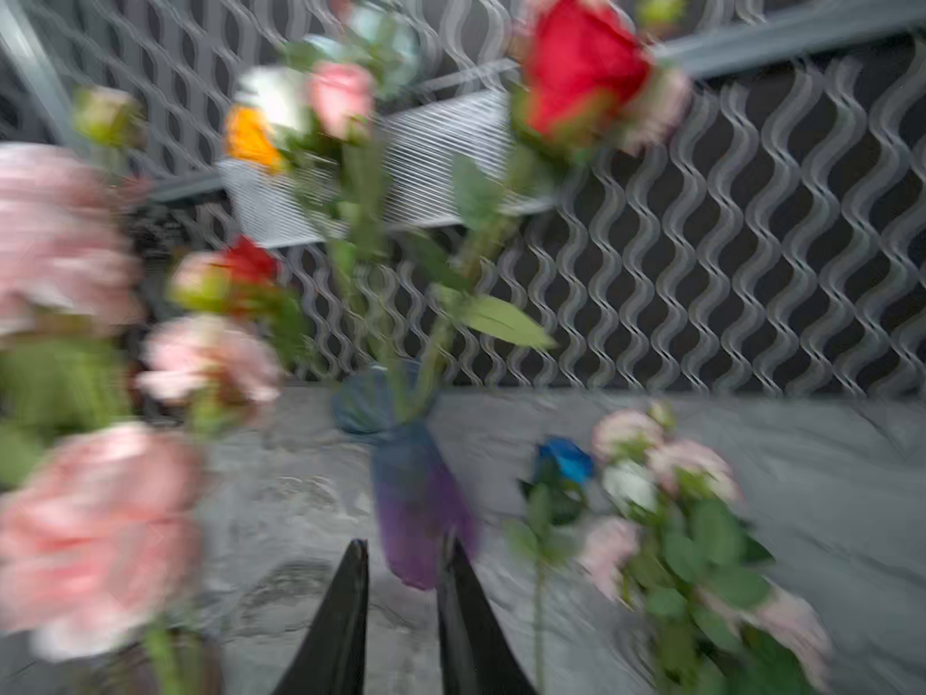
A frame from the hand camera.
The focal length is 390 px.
If a cover slid in from the right edge of the image, would the purple-blue vase be hidden after or before the blue bloom?

After.

Scanning the picture left to right like English text, which would you reach first, the blue bloom or the purple-blue vase?

The purple-blue vase.

